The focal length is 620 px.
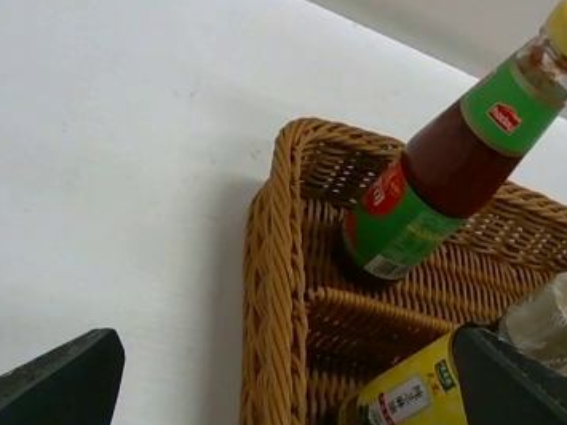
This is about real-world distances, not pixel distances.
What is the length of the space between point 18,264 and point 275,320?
0.13 m

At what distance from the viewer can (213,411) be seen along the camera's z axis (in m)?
0.30

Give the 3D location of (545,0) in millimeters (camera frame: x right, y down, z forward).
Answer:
(248, -199, 597)

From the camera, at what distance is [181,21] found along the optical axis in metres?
0.47

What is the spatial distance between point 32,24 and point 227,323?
0.23 meters

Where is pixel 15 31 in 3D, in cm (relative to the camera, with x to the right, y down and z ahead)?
(-16.2, -10.9, 39.3)

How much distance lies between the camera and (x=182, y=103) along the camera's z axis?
0.42 meters

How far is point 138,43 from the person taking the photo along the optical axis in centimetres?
43.5

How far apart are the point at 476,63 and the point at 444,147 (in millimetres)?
378

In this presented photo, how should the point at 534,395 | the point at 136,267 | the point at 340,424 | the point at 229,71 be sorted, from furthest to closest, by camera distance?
the point at 229,71 > the point at 136,267 > the point at 340,424 > the point at 534,395

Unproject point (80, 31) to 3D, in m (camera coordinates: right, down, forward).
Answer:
(-0.130, -0.116, 0.418)

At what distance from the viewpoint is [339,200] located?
407 millimetres

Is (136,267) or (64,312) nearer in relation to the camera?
(64,312)

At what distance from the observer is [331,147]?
14.84 inches

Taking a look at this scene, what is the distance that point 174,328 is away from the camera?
0.32 metres

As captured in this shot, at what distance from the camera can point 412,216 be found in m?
0.33

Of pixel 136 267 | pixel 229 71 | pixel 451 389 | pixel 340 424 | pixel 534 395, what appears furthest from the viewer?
pixel 229 71

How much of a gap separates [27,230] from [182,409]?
0.389 ft

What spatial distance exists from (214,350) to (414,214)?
0.13 m

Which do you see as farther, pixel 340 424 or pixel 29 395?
pixel 340 424

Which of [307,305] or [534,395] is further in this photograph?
[307,305]

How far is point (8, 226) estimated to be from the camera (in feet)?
1.02

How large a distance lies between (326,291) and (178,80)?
0.21 metres
